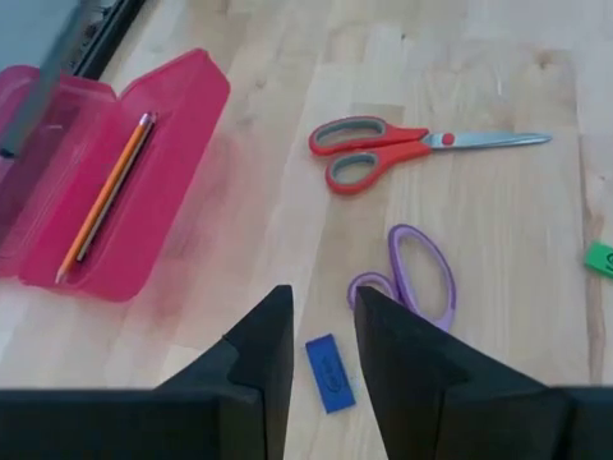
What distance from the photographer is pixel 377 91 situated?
1.291ft

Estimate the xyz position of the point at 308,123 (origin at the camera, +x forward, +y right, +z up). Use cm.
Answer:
(38.8, 0.1, 10.0)

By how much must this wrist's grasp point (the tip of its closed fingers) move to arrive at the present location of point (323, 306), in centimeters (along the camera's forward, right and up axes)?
(19.6, 0.7, -3.6)

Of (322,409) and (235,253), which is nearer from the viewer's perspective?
(322,409)

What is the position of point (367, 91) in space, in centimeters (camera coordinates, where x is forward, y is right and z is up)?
(39.6, 5.7, 13.1)

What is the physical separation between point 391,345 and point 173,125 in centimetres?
26.6

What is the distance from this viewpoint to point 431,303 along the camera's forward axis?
0.967 feet

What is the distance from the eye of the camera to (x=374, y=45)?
422 millimetres

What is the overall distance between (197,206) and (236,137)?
0.080 metres

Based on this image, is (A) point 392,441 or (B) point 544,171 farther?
(B) point 544,171

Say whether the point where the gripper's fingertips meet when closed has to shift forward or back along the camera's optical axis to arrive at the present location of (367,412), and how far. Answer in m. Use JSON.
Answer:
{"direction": "forward", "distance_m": 0.159}

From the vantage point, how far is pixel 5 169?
0.395m

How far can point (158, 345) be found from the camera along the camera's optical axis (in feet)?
1.017

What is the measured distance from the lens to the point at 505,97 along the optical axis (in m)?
0.368

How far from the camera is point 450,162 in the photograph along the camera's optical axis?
34.6cm

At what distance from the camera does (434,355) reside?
0.069 meters

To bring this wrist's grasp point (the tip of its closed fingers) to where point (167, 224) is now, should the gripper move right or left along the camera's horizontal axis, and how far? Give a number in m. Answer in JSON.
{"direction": "left", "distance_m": 0.104}

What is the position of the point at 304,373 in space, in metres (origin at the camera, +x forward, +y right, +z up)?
(0.285, -0.002, -0.099)

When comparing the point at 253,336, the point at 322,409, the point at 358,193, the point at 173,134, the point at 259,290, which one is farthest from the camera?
the point at 358,193

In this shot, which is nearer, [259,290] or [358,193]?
[259,290]

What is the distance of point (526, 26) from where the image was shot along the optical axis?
0.403 meters

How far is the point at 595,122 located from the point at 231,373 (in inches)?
15.34

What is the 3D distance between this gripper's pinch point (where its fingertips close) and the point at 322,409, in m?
0.191

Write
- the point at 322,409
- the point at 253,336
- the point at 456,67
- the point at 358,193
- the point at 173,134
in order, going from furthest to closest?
the point at 456,67, the point at 358,193, the point at 173,134, the point at 322,409, the point at 253,336

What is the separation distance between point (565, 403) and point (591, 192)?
13.40 inches

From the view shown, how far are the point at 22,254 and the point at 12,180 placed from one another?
0.100 metres

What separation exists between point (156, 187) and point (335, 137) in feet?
0.545
